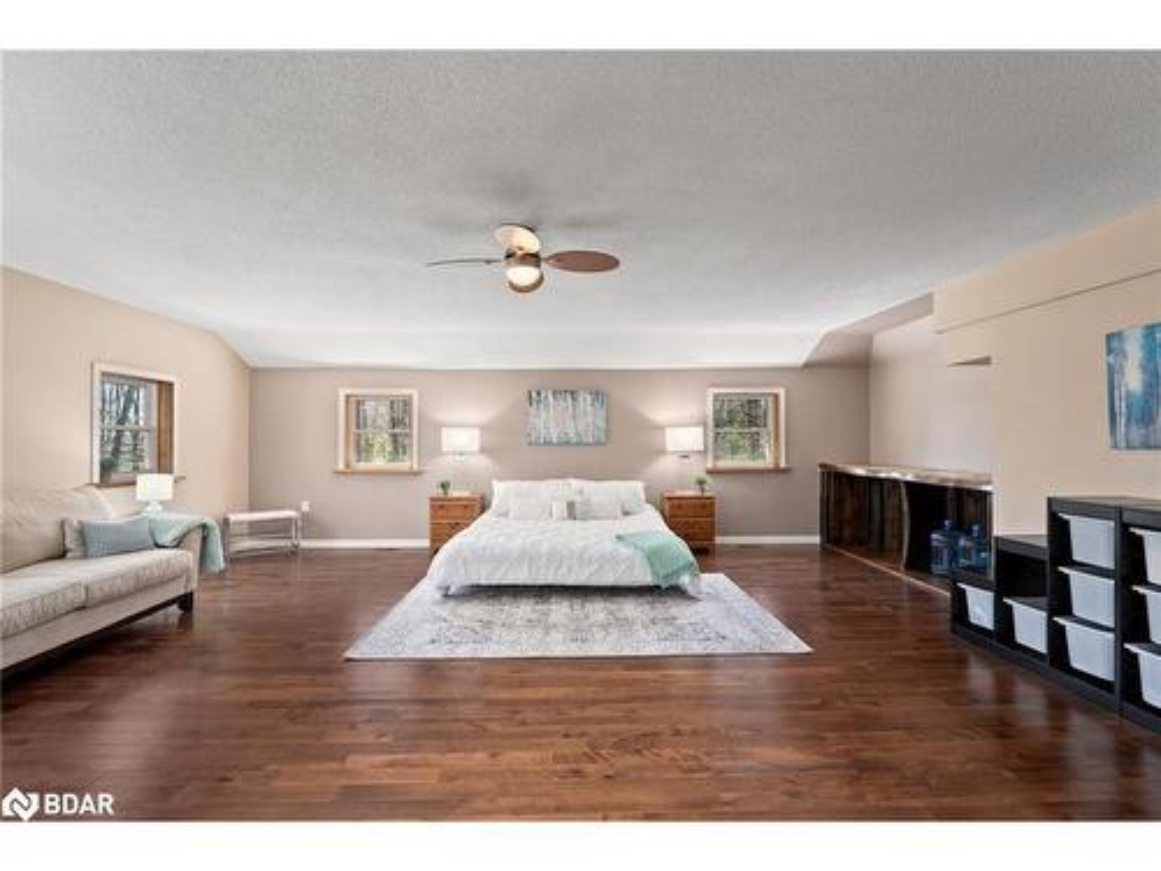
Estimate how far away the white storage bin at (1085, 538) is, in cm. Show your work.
Opposite edges: (1088, 516), (1088, 565)
Physical size ≈ 23.8 cm
Size in pixels = 565 − 516 = 49 px
Focal length ≈ 560 px
Depth = focal length × physical size ÷ size in pixels = 560 × 23.8 ÷ 49 = 272.0 cm
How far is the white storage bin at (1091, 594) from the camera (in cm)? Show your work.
Opposite edges: (1061, 569), (1113, 628)
Physical size ≈ 37.7 cm
Size in pixels = √((1113 − 1061)² + (628 − 569)²) = 79 px
Depth = focal length × physical size ÷ size in pixels = 560 × 37.7 ÷ 79 = 267.2 cm
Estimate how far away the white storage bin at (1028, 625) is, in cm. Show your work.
Opposite edges: (1031, 598), (1031, 651)
Physical size ≈ 28.5 cm
Size in pixels = 651 − 598 = 53 px
Depth = focal length × physical size ÷ size in pixels = 560 × 28.5 ÷ 53 = 301.1 cm
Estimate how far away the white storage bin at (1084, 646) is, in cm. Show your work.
Opposite edges: (1055, 619), (1113, 682)
Physical size ≈ 40.7 cm
Size in pixels = √((1113 − 1055)² + (682 − 619)²) = 86 px
Depth = focal length × physical size ÷ size in pixels = 560 × 40.7 ÷ 86 = 265.0 cm
